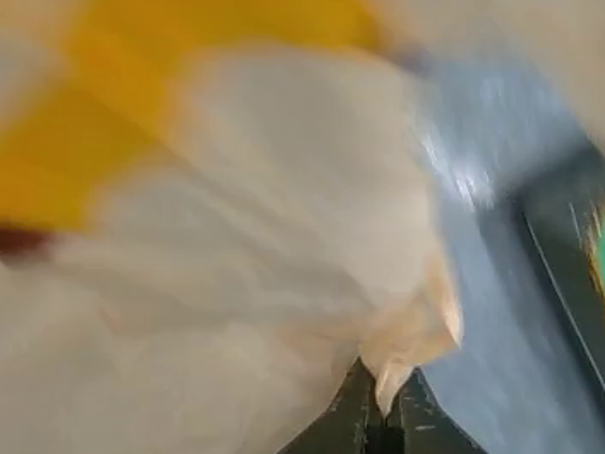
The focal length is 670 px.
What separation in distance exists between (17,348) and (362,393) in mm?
190

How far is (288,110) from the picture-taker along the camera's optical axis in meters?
0.267

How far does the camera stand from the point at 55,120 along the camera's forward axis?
26.4 centimetres

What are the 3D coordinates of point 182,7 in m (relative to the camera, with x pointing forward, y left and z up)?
(0.263, 0.043, 0.081)

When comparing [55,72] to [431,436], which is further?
[55,72]

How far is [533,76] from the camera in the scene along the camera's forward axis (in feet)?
0.910

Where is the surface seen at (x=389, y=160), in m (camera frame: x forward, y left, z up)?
(0.270, -0.035, 0.026)

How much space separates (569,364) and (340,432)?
0.217 meters

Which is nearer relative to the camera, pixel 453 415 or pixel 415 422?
pixel 415 422

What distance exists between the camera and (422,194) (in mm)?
270

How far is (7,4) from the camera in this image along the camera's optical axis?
26.0 cm

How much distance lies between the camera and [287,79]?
10.49 inches

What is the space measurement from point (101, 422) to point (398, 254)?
5.21 inches

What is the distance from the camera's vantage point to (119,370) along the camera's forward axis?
0.269 metres

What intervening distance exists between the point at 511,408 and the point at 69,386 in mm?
180

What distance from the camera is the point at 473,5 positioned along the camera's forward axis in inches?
10.62

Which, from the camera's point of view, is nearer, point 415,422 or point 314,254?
point 415,422
